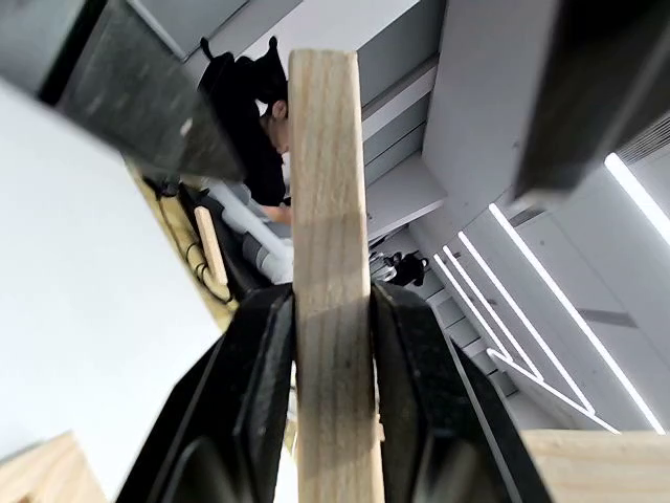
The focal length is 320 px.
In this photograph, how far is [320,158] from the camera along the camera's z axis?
0.10m

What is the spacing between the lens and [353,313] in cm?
8.8

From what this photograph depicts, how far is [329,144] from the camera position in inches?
3.96

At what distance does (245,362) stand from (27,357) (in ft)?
0.80

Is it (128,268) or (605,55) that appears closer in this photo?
(605,55)

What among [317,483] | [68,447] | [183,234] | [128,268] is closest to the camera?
[317,483]

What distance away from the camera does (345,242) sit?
0.10 m

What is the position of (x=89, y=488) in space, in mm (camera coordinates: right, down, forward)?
(-139, 124, 178)

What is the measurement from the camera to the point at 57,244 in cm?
28.5

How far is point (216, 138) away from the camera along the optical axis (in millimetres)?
103

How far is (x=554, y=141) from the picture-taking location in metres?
0.07

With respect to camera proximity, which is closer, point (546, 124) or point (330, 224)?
point (546, 124)

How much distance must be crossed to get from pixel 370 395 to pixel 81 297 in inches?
11.74

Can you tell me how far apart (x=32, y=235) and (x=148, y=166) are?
27.9 centimetres

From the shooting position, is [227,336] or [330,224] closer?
[227,336]

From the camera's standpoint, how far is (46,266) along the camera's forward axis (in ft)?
0.86

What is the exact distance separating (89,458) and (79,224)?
0.23 metres

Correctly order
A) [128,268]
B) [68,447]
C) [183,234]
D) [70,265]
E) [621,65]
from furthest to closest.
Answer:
[183,234] → [128,268] → [70,265] → [68,447] → [621,65]

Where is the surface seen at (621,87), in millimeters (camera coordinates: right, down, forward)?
(58, -37, 63)

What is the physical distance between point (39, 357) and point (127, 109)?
23.2 centimetres

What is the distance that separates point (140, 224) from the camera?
0.42m

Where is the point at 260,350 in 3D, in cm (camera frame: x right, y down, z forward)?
(-1.5, 1.6, 6.4)

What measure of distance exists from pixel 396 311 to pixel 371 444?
0.04 meters
